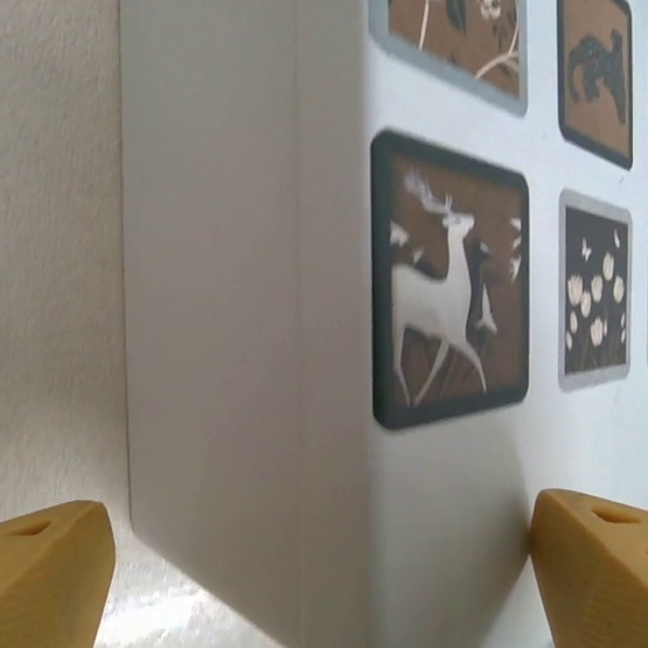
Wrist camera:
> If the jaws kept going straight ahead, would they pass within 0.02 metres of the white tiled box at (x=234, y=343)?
nope
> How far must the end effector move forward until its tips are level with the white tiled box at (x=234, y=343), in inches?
about 0.4 inches
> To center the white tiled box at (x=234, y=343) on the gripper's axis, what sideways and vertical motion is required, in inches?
left 0.5 inches, then up 1.2 inches
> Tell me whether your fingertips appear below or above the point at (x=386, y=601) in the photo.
above
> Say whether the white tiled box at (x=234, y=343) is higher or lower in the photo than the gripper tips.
higher
